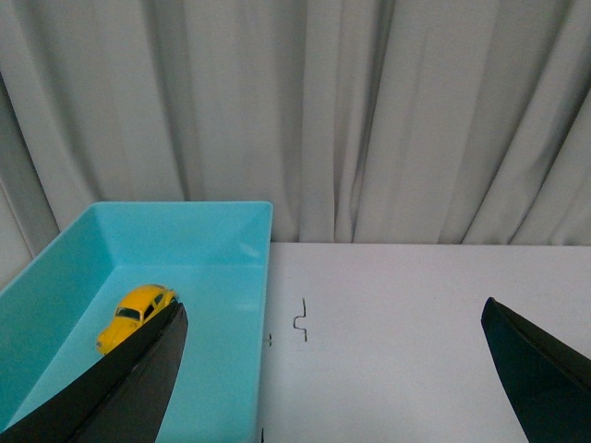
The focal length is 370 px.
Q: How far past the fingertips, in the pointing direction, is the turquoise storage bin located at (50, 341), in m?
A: Approximately 0.197 m.
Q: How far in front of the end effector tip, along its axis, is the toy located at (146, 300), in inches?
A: About 9.3 in, forward only.
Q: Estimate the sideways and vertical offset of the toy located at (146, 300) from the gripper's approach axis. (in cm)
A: You'd move 17.4 cm left and 20.6 cm down.
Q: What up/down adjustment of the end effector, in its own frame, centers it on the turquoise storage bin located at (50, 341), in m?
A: It's 0.230 m down in the gripper's frame.
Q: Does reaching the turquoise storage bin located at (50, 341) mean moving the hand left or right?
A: From what I can see, left.
